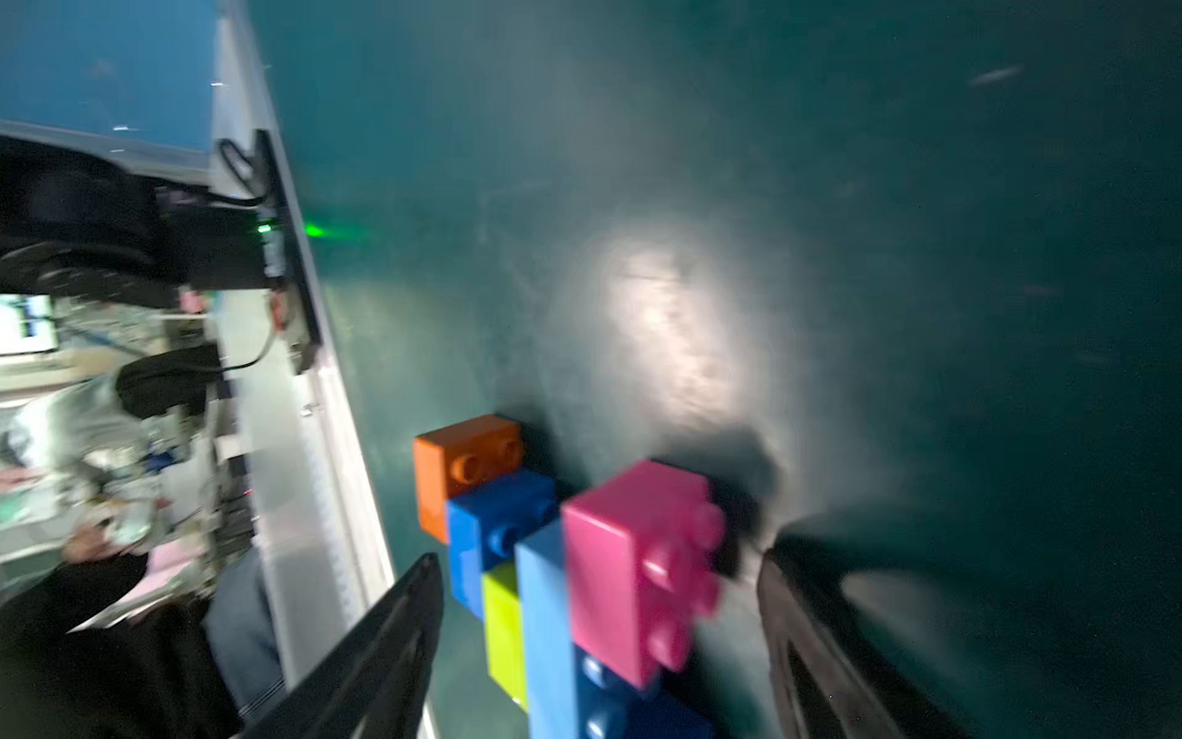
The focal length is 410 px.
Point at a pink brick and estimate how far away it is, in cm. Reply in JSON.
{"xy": [642, 527], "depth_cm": 8.1}
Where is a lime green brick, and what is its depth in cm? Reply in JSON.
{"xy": [498, 581], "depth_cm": 11.6}
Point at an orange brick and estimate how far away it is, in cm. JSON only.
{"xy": [470, 452], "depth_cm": 13.5}
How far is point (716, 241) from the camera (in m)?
0.093
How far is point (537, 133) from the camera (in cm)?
12.8
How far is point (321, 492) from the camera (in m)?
0.372
